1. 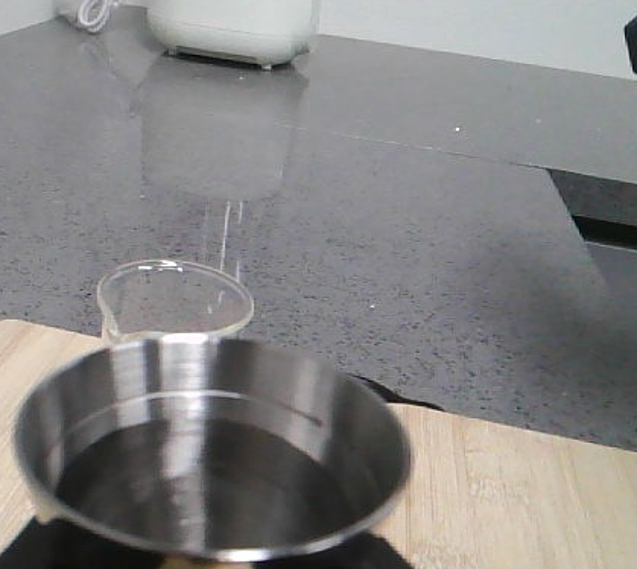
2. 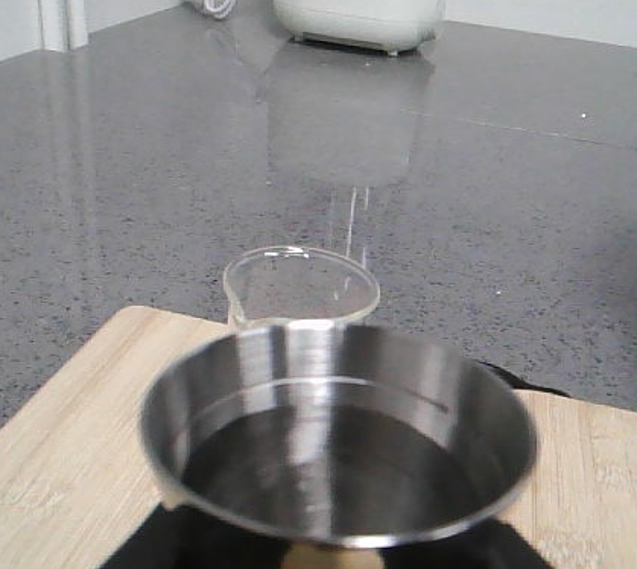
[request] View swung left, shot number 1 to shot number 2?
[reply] Yes.
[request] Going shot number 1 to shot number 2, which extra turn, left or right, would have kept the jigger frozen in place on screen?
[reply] Right.
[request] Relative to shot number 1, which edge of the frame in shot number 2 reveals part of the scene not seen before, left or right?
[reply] Left.
